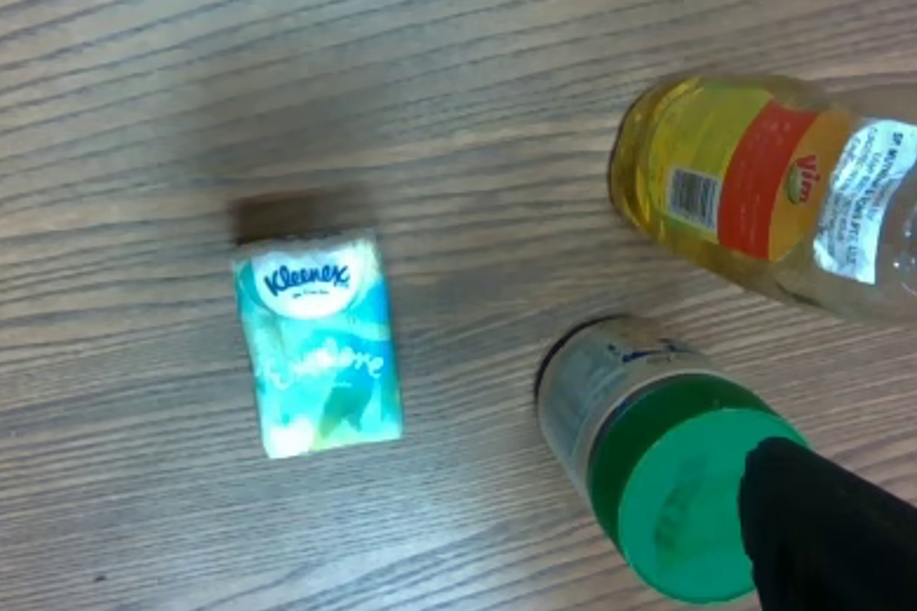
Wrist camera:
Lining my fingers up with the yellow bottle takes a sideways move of 11 centimeters to the right.
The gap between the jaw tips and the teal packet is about 17 centimeters.
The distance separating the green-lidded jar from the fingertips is 16 centimeters.
